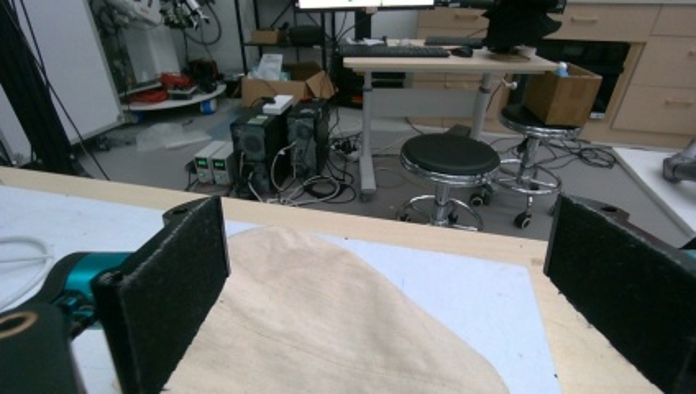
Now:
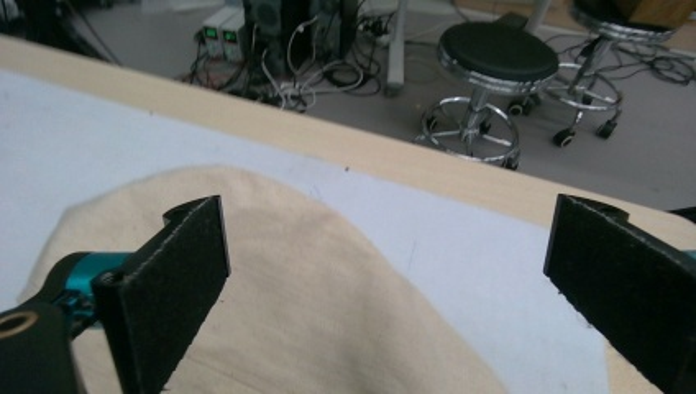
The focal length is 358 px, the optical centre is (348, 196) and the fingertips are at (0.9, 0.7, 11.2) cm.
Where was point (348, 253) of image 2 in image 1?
[360, 274]
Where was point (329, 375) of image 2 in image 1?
[358, 346]
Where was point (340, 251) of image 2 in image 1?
[354, 273]
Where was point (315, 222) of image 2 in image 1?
[336, 256]
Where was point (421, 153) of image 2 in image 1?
[403, 226]
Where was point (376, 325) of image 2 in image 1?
[385, 311]
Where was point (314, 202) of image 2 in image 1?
[334, 245]
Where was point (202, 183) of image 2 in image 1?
[265, 236]
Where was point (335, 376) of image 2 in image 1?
[363, 346]
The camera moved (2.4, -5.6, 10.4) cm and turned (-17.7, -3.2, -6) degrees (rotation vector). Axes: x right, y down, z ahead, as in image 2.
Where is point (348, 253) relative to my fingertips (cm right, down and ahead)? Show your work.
Match in image 1: (360, 274)
Lens distortion: small
Corrected for the turn = (360, 274) rotated by (17.7, 3.2, 6) degrees = (377, 164)
Shift in y = 164 - 253 = -89 px
Pixels from centre = 164 - 196 = -32 px
Depth = (focal length * move down - pixels from centre * move ahead) / shift = (358 * (-5.6) - (-32) * 10.4) / (-89) = (-2004.8 - (-332.8)) / (-89) = -1672 / (-89) = 18.8 cm
Right of the camera = (x - centre x) * depth / focal length = (348 - 348) * 18.8 / 358 = 0.0 cm
Down from the camera = (y - centre y) * depth / focal length = (253 - 196) * 18.8 / 358 = 3.0 cm
From the fingertips = (right, down, depth) - fingertips = (0.0, 3.0, 18.8) - (0.9, 0.7, 11.2) = (-0.9, 2.3, 7.6) cm
Would the fingertips close on that exact spot? no
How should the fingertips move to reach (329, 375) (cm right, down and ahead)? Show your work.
Match in image 1: (358, 346)
Lens distortion: small
Corrected for the turn = (358, 346) rotated by (17.7, 3.2, 6) degrees = (368, 229)
Shift in y = 229 - 375 = -146 px
Pixels from centre = 229 - 196 = 33 px
Depth = (focal length * move down - pixels from centre * move ahead) / shift = (358 * (-5.6) - 33 * 10.4) / (-146) = (-2004.8 - 343.2) / (-146) = -2348 / (-146) = 16.1 cm
Right of the camera = (x - centre x) * depth / focal length = (329 - 348) * 16.1 / 358 = -0.9 cm
Down from the camera = (y - centre y) * depth / focal length = (375 - 196) * 16.1 / 358 = 8.1 cm
From the fingertips = (right, down, depth) - fingertips = (-0.9, 8.1, 16.1) - (0.9, 0.7, 11.2) = (-1.8, 7.4, 4.9) cm
Would the fingertips close on that exact spot? no
